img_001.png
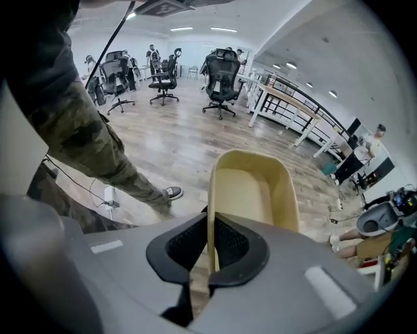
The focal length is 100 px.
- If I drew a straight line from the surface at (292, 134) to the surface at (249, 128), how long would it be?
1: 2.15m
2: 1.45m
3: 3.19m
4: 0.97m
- 2
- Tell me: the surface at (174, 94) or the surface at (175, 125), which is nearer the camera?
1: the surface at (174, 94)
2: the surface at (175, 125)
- 2
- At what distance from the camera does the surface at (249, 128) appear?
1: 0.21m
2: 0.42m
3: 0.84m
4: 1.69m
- 4
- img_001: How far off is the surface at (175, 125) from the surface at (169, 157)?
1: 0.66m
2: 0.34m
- 1
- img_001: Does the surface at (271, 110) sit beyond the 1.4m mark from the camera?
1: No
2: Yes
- 2
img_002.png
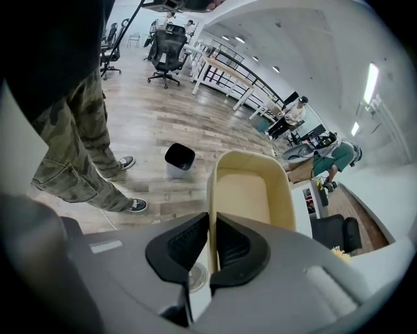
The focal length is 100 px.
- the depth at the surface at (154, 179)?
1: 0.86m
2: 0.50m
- 1
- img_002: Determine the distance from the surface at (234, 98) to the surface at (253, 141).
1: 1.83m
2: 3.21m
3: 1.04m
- 1
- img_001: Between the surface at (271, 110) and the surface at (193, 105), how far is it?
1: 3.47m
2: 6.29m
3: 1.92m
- 3
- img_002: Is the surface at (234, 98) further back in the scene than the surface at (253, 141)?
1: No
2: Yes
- 2
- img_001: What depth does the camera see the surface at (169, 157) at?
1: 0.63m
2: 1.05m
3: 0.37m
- 2
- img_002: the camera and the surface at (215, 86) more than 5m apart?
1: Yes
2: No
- 2
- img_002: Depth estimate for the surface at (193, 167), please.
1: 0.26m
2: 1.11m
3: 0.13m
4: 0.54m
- 2
